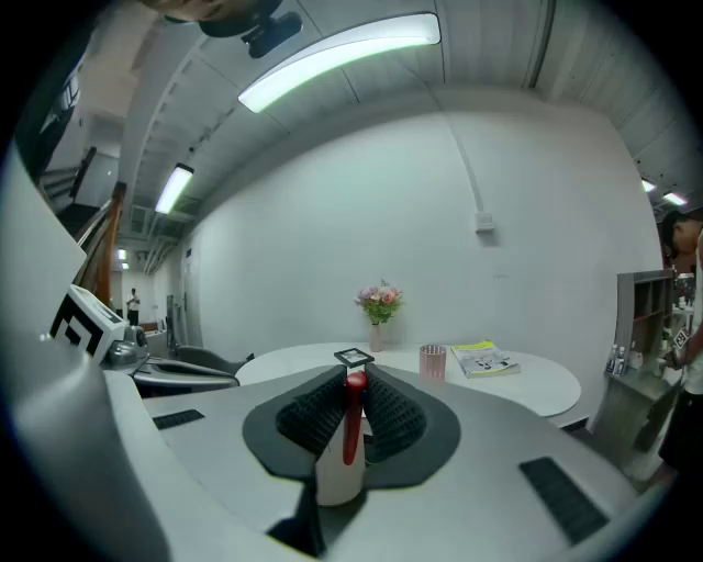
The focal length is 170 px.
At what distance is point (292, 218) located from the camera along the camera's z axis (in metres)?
1.170

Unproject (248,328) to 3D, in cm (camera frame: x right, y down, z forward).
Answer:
(-94.9, 42.7, 132.5)

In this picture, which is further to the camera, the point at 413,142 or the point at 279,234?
the point at 279,234

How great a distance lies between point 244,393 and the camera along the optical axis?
0.199 ft

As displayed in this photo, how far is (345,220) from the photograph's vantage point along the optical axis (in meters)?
1.003

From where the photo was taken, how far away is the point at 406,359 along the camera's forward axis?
0.650 meters

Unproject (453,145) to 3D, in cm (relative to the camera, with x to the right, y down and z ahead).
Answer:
(60.8, -83.8, 76.2)

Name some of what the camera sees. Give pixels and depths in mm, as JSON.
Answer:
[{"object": "slim red marker", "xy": [353, 423], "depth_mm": 95}]

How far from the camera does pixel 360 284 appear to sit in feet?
3.113

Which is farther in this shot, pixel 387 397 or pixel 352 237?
pixel 352 237

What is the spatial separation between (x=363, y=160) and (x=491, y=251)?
3.156 feet

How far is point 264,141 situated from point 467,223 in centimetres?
209.4

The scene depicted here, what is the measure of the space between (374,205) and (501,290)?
836 mm

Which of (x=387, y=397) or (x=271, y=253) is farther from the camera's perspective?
(x=271, y=253)

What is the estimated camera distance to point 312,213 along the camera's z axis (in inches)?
43.42

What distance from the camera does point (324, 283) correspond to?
103.9 centimetres

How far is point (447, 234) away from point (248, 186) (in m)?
1.906

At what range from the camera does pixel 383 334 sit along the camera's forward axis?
0.888 metres
